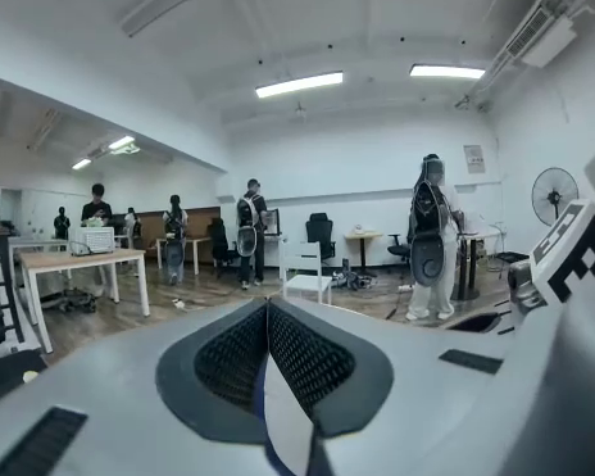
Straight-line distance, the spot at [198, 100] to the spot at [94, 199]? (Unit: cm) roughly 219.0 centimetres
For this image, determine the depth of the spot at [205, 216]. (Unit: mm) Maybe 3807 millimetres.
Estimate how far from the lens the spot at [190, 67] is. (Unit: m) Looks like 1.783 metres.
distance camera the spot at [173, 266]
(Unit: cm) The camera is 277.3 centimetres from the spot at [173, 266].
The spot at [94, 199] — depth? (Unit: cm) That's 168.2 centimetres.
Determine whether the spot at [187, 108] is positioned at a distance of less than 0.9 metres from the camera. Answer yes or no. no
